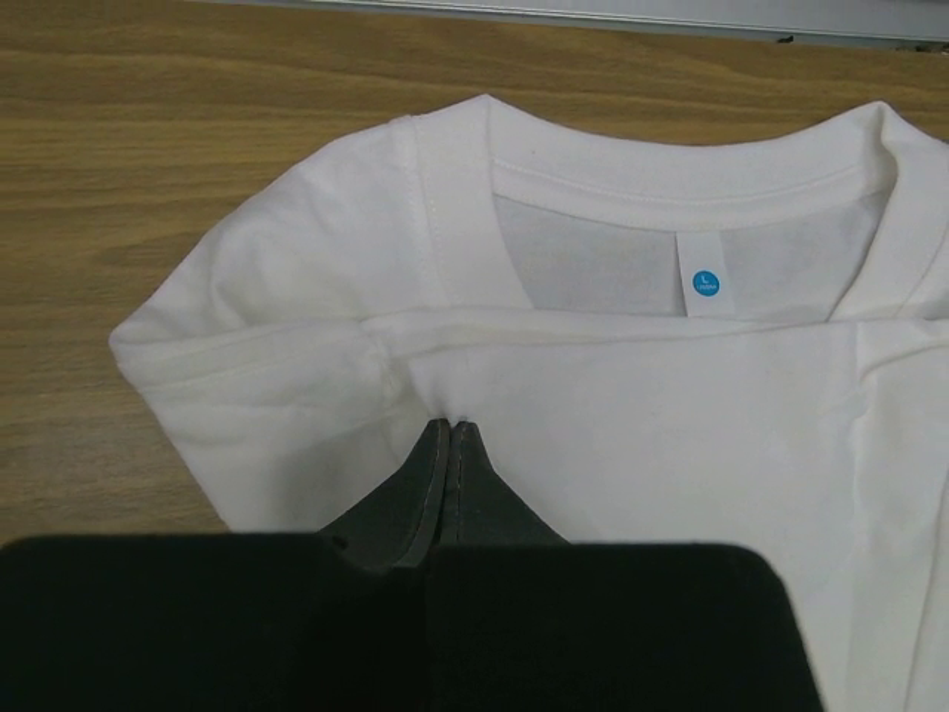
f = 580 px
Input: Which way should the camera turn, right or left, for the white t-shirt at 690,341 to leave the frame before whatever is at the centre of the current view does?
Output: left
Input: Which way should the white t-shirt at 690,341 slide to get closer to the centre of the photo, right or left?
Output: left
